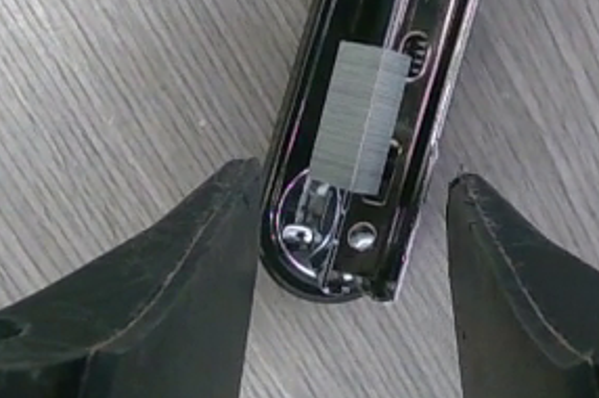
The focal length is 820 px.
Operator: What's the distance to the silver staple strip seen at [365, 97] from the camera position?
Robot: 15.9 cm.
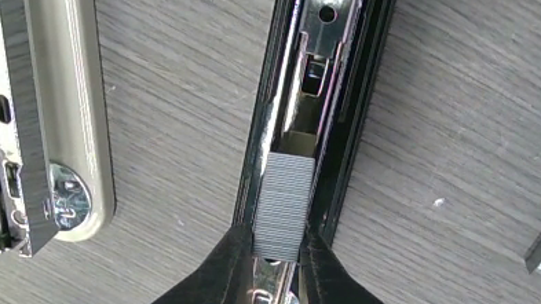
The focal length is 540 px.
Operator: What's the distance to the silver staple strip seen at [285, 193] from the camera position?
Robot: 13.6 cm.
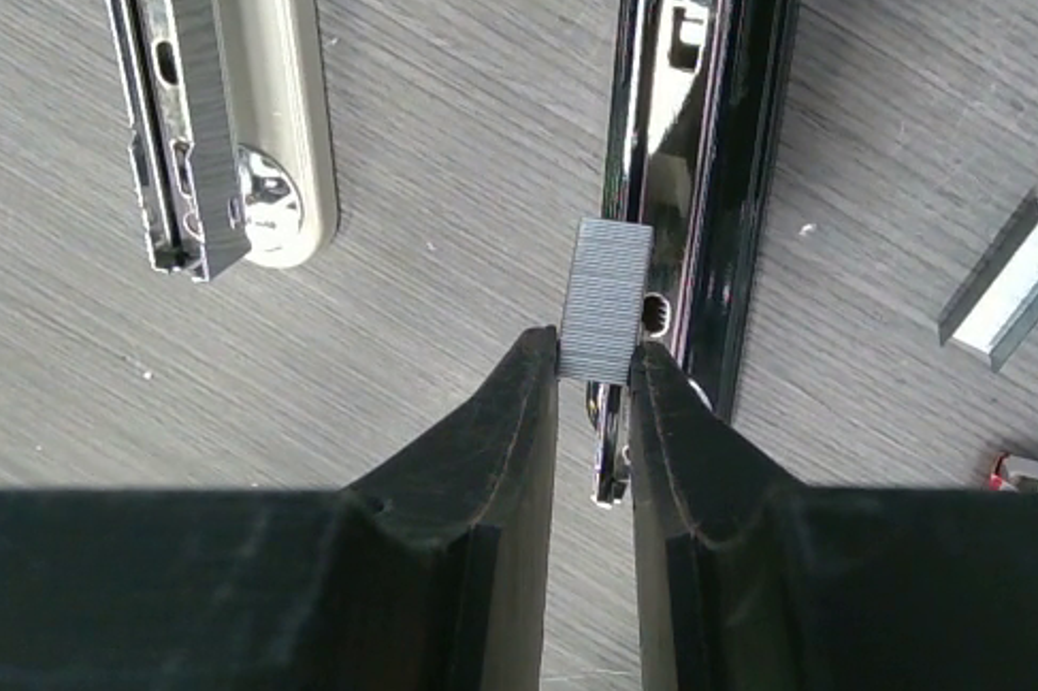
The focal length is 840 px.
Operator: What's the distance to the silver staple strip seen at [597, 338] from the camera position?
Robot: 13.5 cm.
